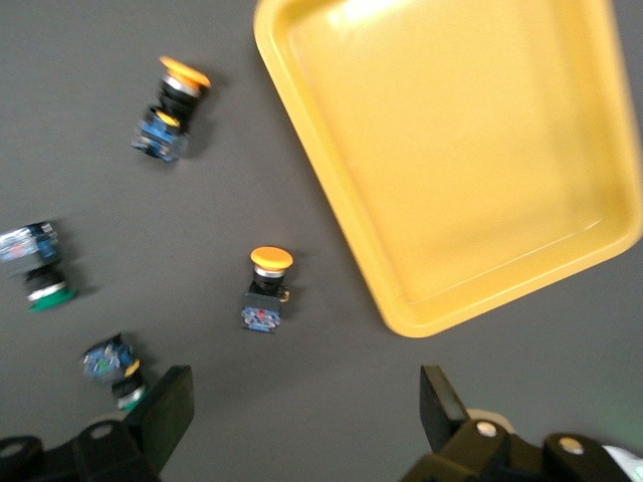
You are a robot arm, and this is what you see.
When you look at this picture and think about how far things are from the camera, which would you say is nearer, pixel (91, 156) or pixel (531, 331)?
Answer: pixel (91, 156)
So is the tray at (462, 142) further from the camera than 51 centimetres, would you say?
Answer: no
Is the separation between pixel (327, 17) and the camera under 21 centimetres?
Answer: no
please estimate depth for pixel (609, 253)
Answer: 36.7 centimetres
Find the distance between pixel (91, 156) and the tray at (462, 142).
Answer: 33.9 centimetres
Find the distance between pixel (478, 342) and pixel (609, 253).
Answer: 15.4 centimetres
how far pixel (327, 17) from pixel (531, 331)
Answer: 37.8 centimetres
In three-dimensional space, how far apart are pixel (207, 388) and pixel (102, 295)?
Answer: 14.7 centimetres
